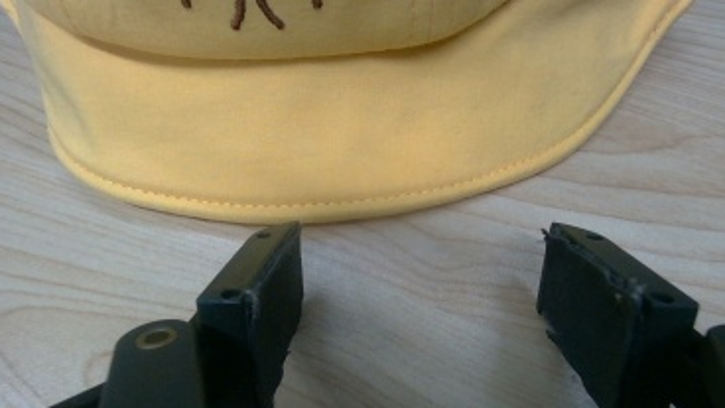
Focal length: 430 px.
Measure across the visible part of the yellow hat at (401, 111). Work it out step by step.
Actual size ~ 17.1 cm
Endpoints: (48, 111), (609, 111)
Size in pixels = 609 - 48 = 561 px
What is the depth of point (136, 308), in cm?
10.8
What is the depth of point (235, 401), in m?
0.069
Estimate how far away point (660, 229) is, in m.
0.119
